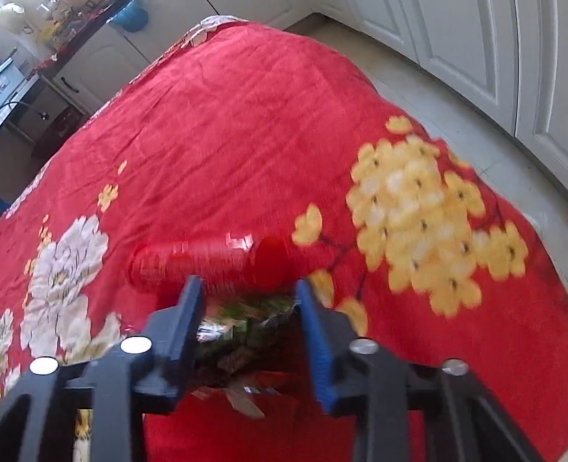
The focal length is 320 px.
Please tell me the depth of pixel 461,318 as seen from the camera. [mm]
About 98 mm.

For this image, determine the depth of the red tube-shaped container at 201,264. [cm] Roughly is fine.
About 14 cm.

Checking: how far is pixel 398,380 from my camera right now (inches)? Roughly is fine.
About 3 in.

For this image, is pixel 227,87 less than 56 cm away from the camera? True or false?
True.

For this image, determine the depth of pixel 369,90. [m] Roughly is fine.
About 0.18 m.

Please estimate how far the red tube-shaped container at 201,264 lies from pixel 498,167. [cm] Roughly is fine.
About 82 cm.

